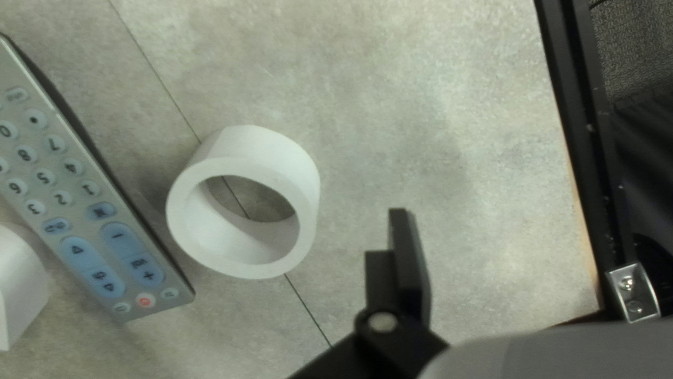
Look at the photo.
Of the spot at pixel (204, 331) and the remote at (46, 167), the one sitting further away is the spot at pixel (204, 331).
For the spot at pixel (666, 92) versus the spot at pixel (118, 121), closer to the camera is the spot at pixel (118, 121).
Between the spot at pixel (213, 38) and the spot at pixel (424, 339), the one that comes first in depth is the spot at pixel (424, 339).
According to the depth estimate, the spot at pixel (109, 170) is 24.4 cm from the camera.
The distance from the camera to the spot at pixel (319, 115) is 24.6 cm.
